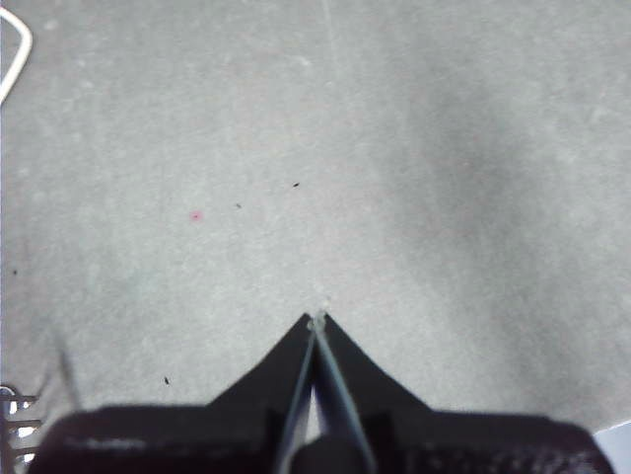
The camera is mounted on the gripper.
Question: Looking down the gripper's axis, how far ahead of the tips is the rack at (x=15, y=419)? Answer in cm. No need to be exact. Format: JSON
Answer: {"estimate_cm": 15}

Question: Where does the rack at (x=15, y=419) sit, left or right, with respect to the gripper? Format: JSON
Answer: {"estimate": "left"}

